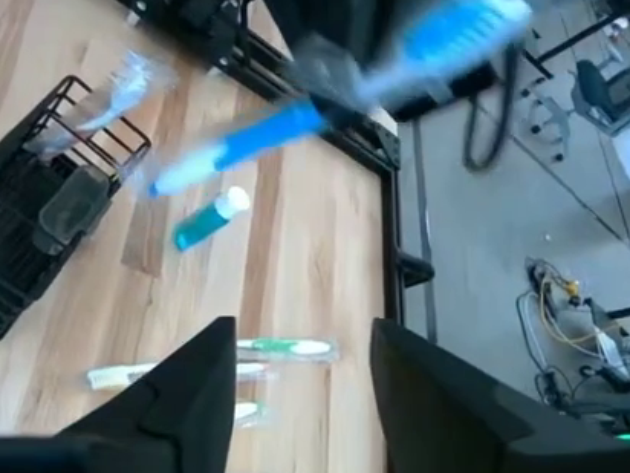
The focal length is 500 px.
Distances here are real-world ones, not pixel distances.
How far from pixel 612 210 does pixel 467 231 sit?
3.012 m

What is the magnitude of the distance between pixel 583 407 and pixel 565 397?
0.492ft

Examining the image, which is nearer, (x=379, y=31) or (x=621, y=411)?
(x=379, y=31)

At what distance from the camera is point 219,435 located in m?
0.082

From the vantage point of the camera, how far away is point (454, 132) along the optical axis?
3.376m

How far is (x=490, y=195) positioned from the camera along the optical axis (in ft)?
11.173

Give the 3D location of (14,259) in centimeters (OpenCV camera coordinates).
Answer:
(-21.7, 1.6, 33.5)

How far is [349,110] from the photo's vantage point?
17.0 centimetres

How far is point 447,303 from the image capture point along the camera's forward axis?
2590mm

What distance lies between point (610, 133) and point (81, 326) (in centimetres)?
482.3

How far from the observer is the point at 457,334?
2.552 metres

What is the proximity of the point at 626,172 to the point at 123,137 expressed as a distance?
6.212 metres

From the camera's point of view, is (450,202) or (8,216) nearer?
(8,216)

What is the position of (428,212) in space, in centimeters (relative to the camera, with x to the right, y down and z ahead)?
(60.5, -13.1, 278.7)

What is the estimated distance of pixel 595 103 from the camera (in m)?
4.219

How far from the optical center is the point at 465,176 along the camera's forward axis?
128.23 inches

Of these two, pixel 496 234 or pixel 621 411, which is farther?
pixel 496 234

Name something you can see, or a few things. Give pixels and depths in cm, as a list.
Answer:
- blue toothbrush (294, 121): 18.2 cm
